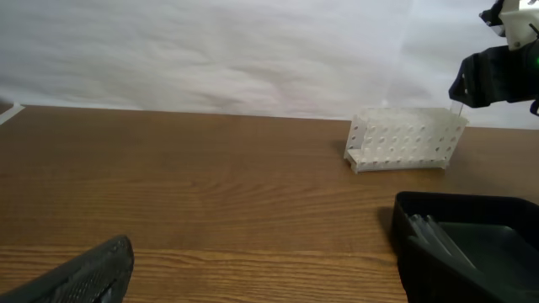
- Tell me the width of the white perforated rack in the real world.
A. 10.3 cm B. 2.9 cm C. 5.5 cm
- A
